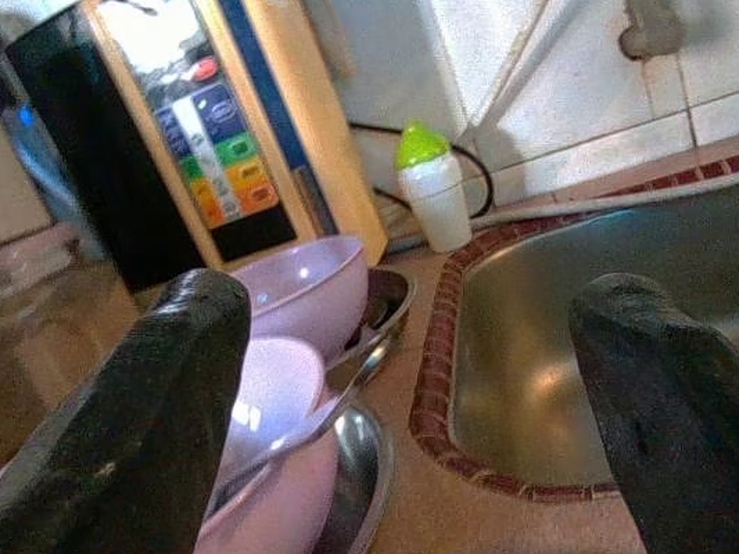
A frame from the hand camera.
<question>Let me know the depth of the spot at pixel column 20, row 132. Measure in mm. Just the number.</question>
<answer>474</answer>
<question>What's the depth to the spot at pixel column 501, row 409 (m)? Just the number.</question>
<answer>0.419</answer>
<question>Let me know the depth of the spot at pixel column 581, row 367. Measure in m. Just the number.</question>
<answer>0.098</answer>
